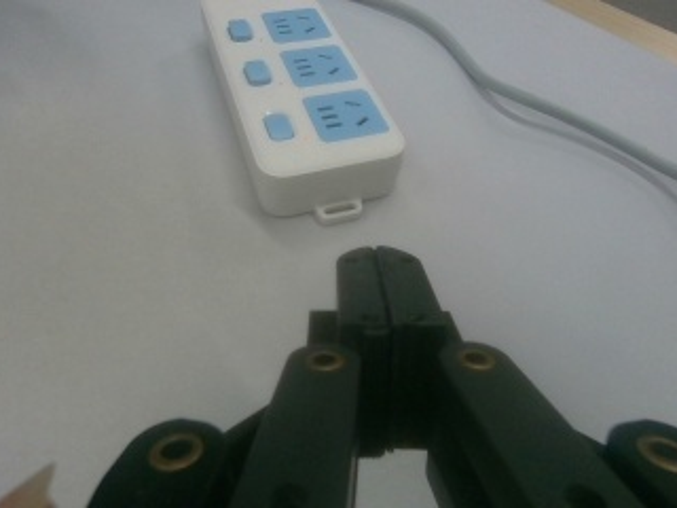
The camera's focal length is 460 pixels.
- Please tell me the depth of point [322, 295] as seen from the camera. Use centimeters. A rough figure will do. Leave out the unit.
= 20
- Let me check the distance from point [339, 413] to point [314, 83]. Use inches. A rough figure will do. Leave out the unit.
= 8
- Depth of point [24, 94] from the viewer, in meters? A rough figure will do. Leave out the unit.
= 0.25
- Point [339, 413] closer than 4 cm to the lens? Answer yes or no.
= no
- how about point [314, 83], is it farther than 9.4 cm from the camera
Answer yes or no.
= yes
